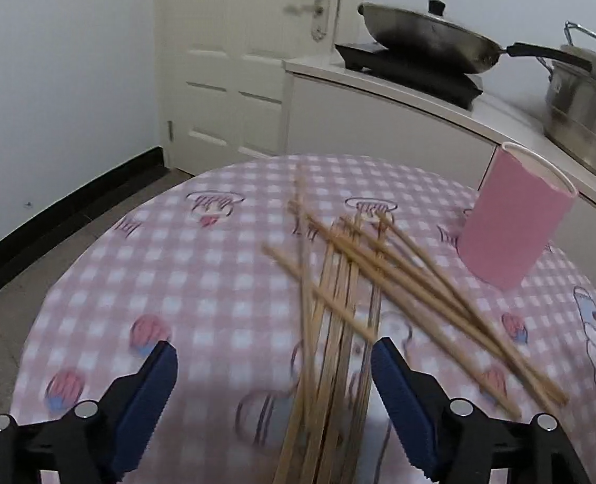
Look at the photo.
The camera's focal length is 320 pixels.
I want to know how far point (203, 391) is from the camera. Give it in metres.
Roughly 0.158 metres from the viewpoint.
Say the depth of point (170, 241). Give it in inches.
Around 9.6 inches.
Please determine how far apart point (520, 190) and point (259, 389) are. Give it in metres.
Roughly 0.227 metres.
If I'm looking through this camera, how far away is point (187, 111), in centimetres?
Roughly 139.1 centimetres from the viewpoint.
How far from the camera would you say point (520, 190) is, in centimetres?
Estimated at 20.1 centimetres.
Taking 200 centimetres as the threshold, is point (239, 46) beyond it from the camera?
no
